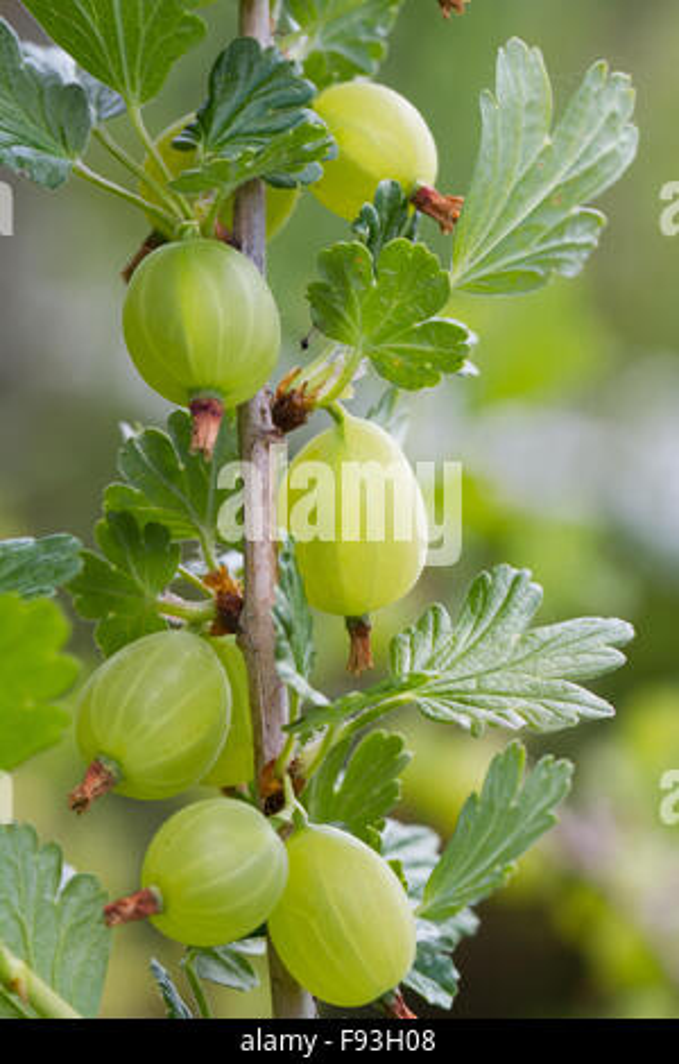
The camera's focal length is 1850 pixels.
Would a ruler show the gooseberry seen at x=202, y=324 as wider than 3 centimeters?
no

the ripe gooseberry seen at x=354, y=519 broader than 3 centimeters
no

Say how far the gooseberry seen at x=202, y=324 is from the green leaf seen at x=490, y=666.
4.9 centimeters

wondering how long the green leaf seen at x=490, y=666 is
3.8 centimeters

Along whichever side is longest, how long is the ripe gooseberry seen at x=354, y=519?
2.1 centimeters

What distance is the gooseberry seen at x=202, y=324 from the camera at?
18.7 centimeters

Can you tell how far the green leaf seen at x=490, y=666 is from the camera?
20.1 centimeters

